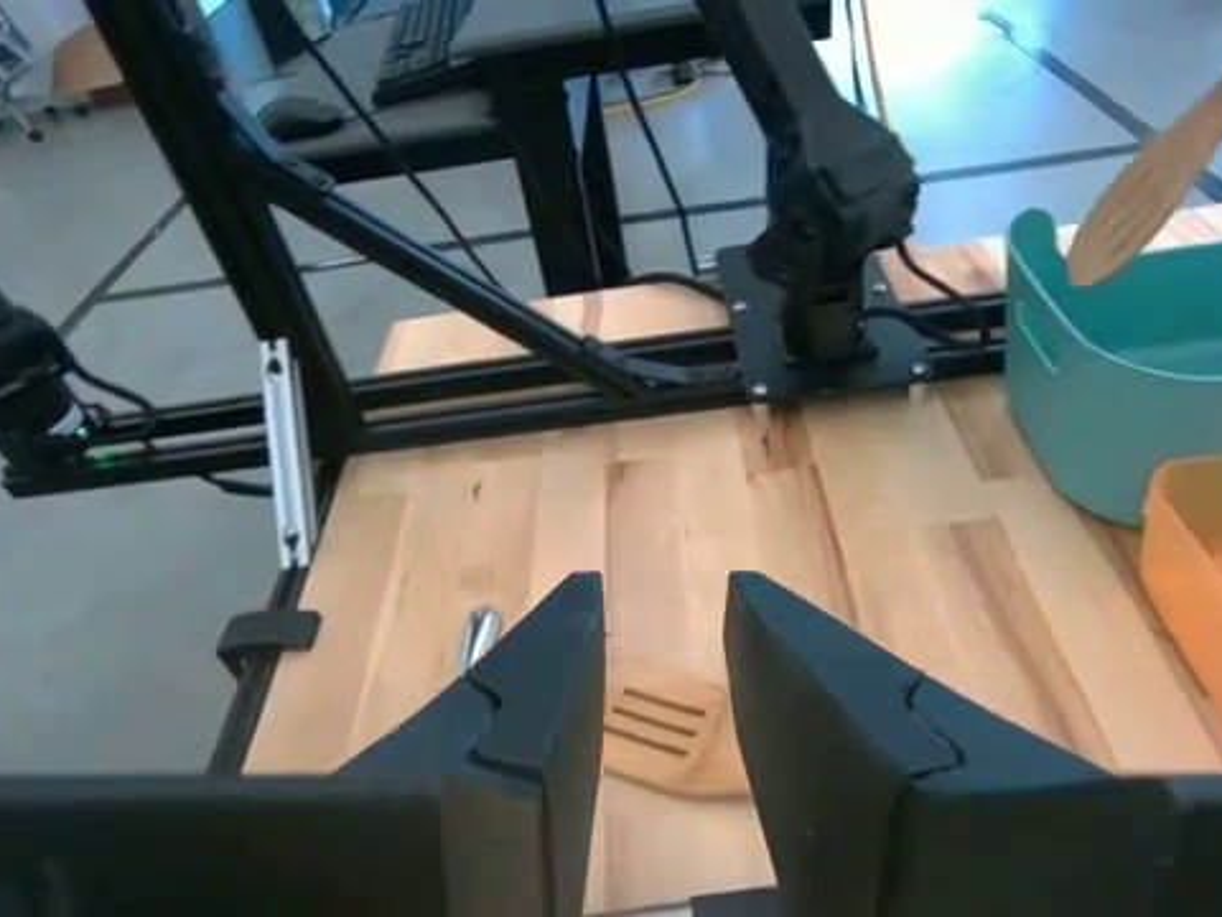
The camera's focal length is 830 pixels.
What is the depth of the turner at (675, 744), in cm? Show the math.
Actual size ≈ 6.1 cm
Edges: (675, 673), (675, 793)
Size in pixels = 793 - 673 = 120 px
Distance from the camera = focal length × actual size / size in pixels = 830 × 6.1 / 120 = 42.2 cm
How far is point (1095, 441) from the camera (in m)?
0.428
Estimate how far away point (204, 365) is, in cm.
244.1
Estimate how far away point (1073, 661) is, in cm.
40.5
